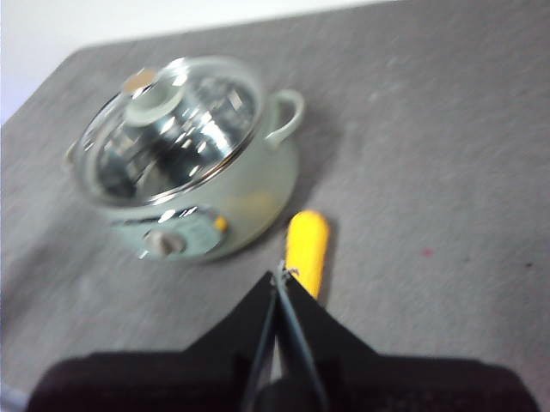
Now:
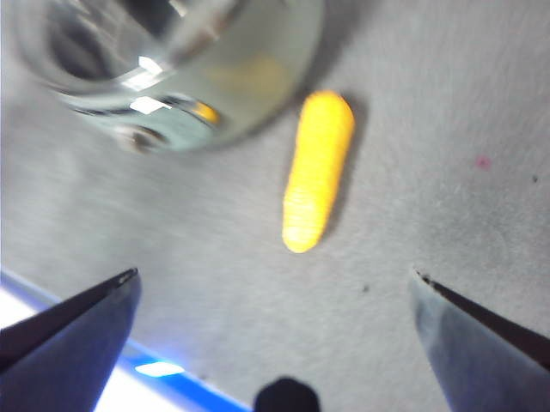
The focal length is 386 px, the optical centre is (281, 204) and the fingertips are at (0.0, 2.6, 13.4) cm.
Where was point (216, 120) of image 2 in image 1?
[225, 229]
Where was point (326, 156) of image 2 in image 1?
[312, 256]
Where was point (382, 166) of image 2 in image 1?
[354, 263]
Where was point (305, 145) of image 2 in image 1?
[294, 247]
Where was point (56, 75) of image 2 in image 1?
[102, 196]
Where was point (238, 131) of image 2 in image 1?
[239, 244]
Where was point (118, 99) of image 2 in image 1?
[152, 210]
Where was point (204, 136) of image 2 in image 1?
[215, 243]
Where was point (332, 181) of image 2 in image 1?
[318, 275]
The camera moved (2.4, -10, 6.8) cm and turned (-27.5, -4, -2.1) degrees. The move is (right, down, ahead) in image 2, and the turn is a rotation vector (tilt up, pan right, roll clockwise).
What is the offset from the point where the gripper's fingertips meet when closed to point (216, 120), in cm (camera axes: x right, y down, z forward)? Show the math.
Match in image 1: (225, 229)
Lens distortion: small
With the camera's turn undone = (225, 229) rotated by (27.5, 4, 2.1) degrees = (252, 33)
Shift in y = 33 − 120 = -87 px
Pixels from centre = 33 − 204 = -171 px
Depth = (focal length × move down − pixels from centre × move ahead) ÷ shift = (386 × (-10) − (-171) × 6.8) ÷ (-87) = (-3860 − (-1162.8)) ÷ (-87) = -2697.2 ÷ (-87) = 31.0 cm
Right of the camera = (x − centre x) × depth ÷ focal length = (216 − 281) × 31.0 ÷ 386 = -5.2 cm
Down from the camera = (y − centre y) × depth ÷ focal length = (120 − 204) × 31.0 ÷ 386 = -6.7 cm
From the fingertips = (right, down, depth) − fingertips = (-5.2, -6.7, 31.0) − (0.0, 2.6, 13.4) = (-5.2, -9.3, 17.6) cm
Between the fingers? no
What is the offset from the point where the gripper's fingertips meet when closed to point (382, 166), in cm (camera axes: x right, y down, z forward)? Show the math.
Match in image 1: (354, 263)
Lens distortion: small
With the camera's turn undone = (354, 263) rotated by (27.5, 4, 2.1) degrees = (388, 75)
Shift in y = 75 − 166 = -91 px
Pixels from centre = 75 − 204 = -129 px
Depth = (focal length × move down − pixels from centre × move ahead) ÷ shift = (386 × (-10) − (-129) × 6.8) ÷ (-91) = (-3860 − (-877.2)) ÷ (-91) = -2982.8 ÷ (-91) = 32.8 cm
Right of the camera = (x − centre x) × depth ÷ focal length = (382 − 281) × 32.8 ÷ 386 = 8.6 cm
Down from the camera = (y − centre y) × depth ÷ focal length = (166 − 204) × 32.8 ÷ 386 = -3.2 cm
From the fingertips = (right, down, depth) − fingertips = (8.6, -3.2, 32.8) − (0.0, 2.6, 13.4) = (8.6, -5.8, 19.4) cm
Between the fingers? no
